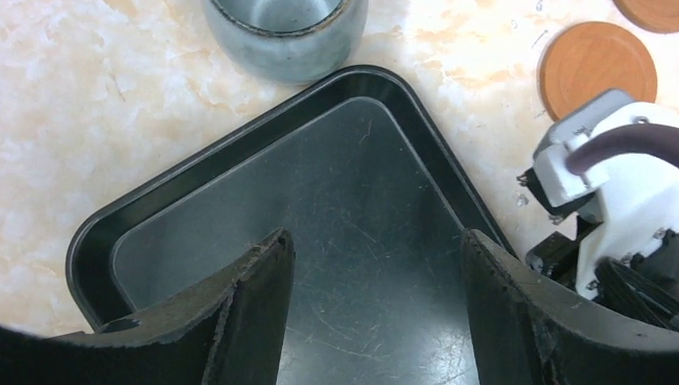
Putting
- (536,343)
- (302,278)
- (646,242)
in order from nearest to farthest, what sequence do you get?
1. (536,343)
2. (646,242)
3. (302,278)

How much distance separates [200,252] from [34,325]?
11.1 cm

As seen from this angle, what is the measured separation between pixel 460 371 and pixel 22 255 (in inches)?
11.72

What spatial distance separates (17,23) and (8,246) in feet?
0.472

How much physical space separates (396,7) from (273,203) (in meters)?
0.162

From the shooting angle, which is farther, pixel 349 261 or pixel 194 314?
pixel 349 261

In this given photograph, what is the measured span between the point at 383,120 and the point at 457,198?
0.074 m

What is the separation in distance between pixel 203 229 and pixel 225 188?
30 millimetres

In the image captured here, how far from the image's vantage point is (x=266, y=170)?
1.015 ft

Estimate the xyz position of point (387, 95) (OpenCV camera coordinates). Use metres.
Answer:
(0.033, -0.066, 0.305)

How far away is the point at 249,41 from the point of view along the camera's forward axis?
0.241 metres

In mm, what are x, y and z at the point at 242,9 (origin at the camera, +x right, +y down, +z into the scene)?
(-64, -121, 302)

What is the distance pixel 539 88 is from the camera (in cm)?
31.7

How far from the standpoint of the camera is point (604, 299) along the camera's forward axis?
0.184m

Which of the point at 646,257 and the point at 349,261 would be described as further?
the point at 349,261

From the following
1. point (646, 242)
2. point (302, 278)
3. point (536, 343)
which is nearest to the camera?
point (536, 343)

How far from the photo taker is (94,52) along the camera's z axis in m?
0.308

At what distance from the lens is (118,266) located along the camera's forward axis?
0.306m

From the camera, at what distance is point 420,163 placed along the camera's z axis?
1.024 feet

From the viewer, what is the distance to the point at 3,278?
0.303 meters

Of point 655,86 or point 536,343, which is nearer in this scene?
point 536,343

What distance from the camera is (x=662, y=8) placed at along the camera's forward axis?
1.048 feet

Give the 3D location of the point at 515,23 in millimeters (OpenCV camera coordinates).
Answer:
(129, -124, 318)
